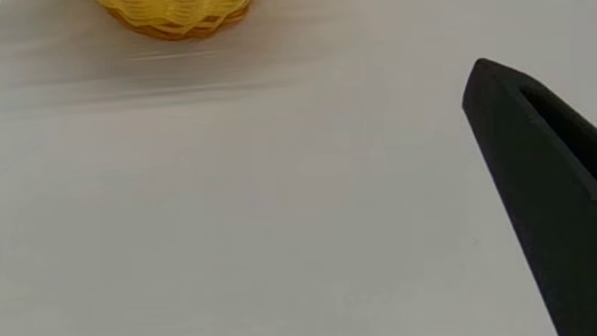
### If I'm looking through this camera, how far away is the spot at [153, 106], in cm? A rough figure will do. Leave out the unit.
26

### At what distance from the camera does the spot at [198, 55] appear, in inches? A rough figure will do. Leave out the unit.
11

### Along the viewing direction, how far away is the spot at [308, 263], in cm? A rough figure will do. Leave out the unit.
22

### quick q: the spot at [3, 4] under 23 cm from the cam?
no

